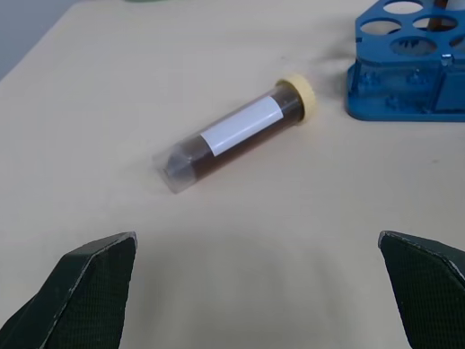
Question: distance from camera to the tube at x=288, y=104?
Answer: around 24.0 centimeters

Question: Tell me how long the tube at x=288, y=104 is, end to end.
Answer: around 11.7 centimeters

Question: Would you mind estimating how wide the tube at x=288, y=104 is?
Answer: around 2.6 centimeters

